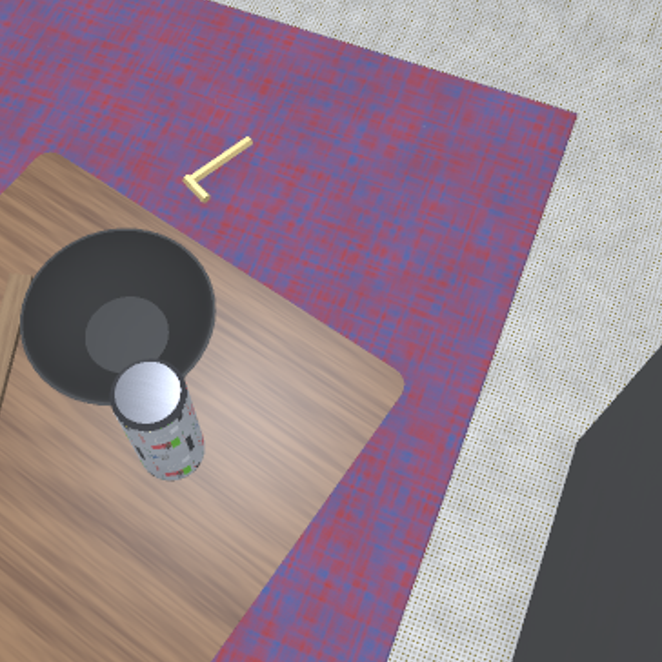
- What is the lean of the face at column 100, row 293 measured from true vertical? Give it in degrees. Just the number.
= 57
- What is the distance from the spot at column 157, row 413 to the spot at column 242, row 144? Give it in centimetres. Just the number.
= 34
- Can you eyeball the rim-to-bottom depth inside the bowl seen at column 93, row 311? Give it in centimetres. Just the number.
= 4
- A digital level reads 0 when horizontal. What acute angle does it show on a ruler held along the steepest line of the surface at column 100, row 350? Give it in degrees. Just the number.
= 1
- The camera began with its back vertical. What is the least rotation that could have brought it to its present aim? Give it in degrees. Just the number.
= 66
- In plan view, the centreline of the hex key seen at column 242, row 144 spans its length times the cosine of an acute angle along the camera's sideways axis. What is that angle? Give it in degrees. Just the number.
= 41
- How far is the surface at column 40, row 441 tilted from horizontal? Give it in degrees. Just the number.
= 0
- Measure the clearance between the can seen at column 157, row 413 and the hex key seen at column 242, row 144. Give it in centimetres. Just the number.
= 21
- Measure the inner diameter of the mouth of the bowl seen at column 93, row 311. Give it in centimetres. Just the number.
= 15
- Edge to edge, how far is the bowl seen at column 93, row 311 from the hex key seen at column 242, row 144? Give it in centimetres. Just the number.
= 8
